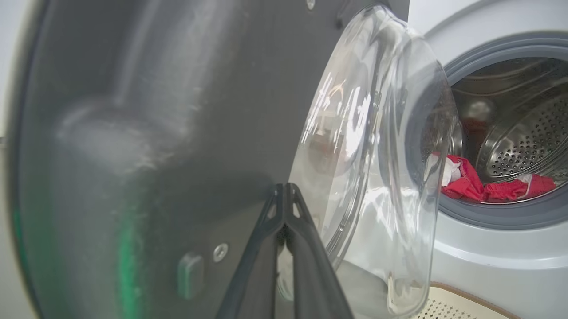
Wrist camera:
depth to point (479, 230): 17.0 in
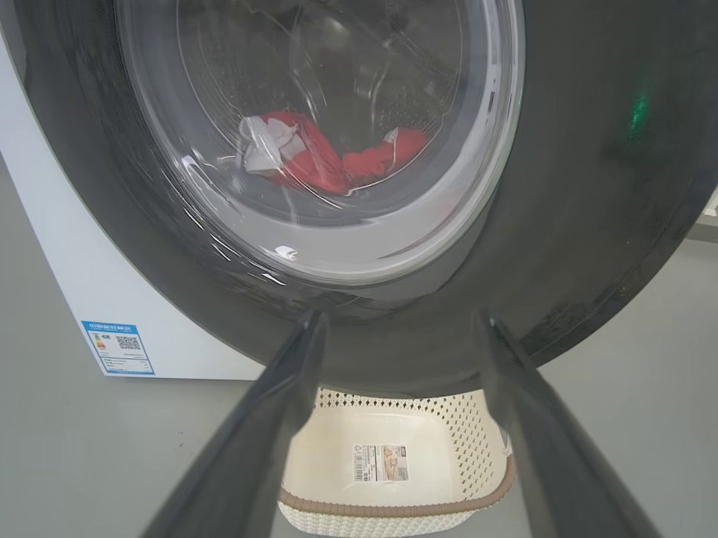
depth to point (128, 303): 18.9 in
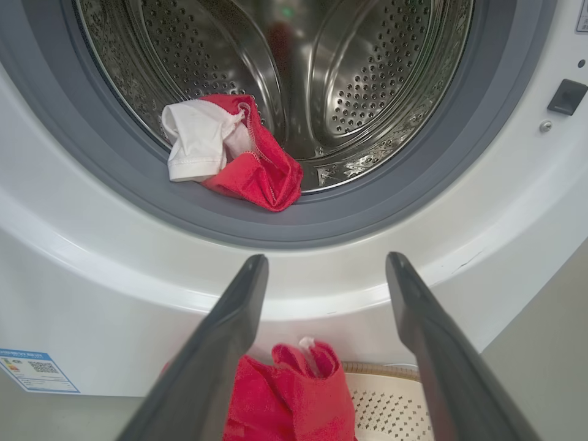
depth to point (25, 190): 9.3 in
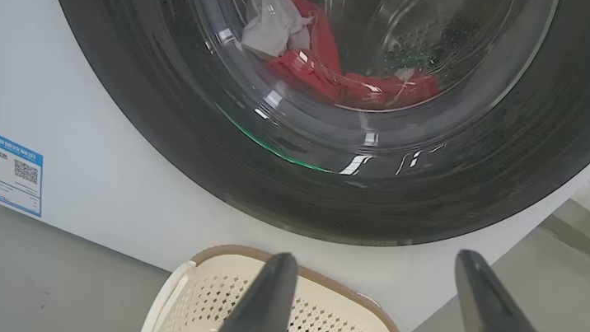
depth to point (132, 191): 20.0 in
